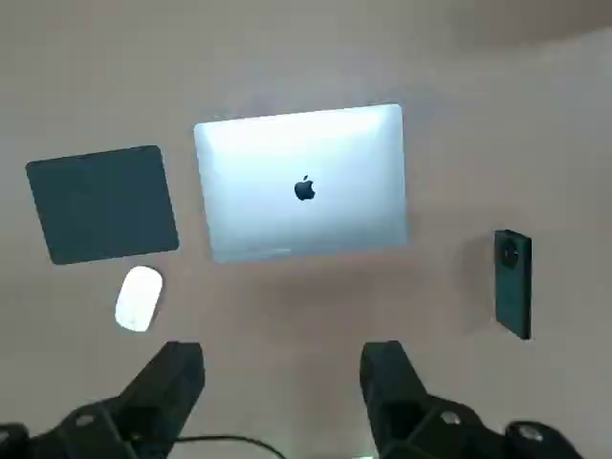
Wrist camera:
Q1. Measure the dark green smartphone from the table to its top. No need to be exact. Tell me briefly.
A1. It's 3 inches tall.

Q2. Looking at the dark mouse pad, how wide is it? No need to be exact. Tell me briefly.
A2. Somewhere near 8 inches.

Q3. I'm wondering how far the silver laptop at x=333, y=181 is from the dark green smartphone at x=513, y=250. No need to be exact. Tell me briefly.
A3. Approximately 11 inches.

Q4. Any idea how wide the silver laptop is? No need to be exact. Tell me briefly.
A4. 8 inches, roughly.

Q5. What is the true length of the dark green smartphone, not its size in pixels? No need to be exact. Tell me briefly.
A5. Around 6 inches, longest side.

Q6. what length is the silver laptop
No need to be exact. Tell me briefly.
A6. I'd guess 12 inches.

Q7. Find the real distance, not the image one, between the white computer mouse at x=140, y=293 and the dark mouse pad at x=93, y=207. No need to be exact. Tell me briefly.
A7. They're about 6 inches apart.

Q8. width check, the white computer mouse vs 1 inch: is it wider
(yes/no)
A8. Yes.

